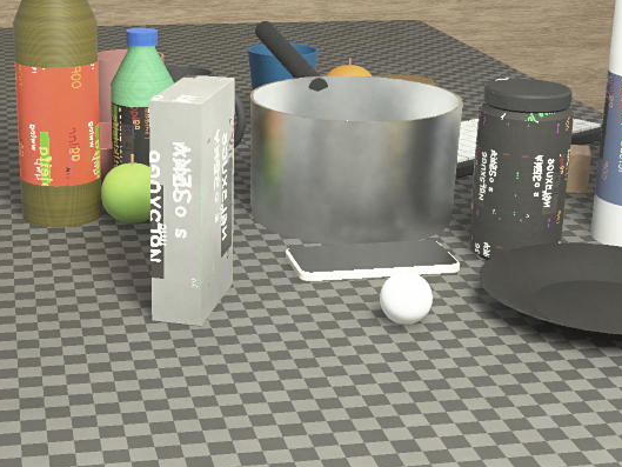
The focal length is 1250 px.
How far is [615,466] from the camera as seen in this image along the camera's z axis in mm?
764

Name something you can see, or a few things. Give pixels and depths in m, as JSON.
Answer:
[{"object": "box", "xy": [192, 198], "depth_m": 0.914}, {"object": "plate", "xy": [610, 291], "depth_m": 1.033}, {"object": "jar", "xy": [520, 165], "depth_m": 1.060}, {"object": "phone", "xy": [370, 260], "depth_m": 1.073}]

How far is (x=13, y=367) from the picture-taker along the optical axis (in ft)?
2.839

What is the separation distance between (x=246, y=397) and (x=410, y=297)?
170 millimetres

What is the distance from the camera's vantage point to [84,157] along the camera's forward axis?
3.765ft

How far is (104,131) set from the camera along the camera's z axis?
1.367m

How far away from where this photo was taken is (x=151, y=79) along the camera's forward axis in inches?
46.77

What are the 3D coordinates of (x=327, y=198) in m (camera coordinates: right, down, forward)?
(0.015, -0.032, 1.121)

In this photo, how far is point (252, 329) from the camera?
94.3cm

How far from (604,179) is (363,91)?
0.884ft

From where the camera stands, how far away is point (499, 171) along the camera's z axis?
1.069 metres

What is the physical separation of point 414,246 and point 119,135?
0.312 m

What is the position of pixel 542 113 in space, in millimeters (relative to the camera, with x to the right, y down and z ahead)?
(192, -100, 1051)

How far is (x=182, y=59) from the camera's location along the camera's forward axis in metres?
1.946
